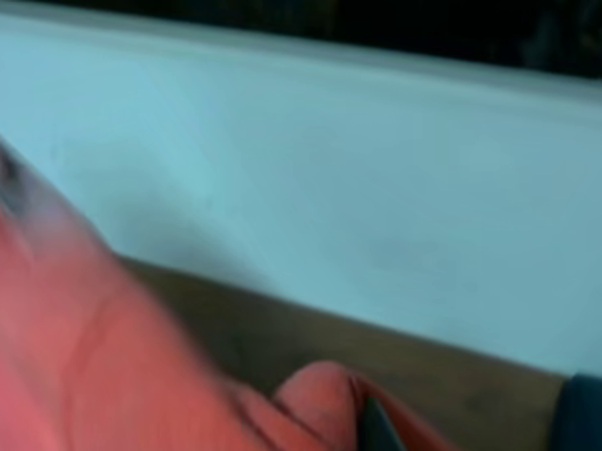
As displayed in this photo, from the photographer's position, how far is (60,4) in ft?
2.570

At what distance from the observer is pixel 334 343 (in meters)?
0.741

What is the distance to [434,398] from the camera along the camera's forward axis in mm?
656

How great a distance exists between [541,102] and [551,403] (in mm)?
384

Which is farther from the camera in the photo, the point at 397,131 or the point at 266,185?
the point at 266,185

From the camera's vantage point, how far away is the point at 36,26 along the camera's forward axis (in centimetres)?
75.4

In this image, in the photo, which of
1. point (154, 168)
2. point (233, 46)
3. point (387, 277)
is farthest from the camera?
point (154, 168)

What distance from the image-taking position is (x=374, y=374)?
691 millimetres

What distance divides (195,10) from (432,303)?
0.501 metres

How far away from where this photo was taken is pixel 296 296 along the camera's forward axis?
80.6 centimetres

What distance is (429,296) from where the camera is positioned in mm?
709

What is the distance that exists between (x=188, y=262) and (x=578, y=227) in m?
0.577

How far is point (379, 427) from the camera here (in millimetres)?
76

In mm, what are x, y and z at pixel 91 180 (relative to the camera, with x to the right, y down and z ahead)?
(-329, -71, 858)

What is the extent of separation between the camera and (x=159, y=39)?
0.688 metres

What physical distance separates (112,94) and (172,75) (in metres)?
0.110

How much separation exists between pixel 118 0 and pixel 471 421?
2.375 ft

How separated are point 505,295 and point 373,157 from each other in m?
0.248

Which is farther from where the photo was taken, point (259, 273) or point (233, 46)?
point (259, 273)

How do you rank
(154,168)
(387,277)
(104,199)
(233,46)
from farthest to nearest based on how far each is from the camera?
(104,199), (154,168), (387,277), (233,46)

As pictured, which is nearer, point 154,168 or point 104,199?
point 154,168

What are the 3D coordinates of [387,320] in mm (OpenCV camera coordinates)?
(128, 140, 759)

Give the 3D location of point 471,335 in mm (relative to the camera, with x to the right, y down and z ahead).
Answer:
(239, 154, 712)
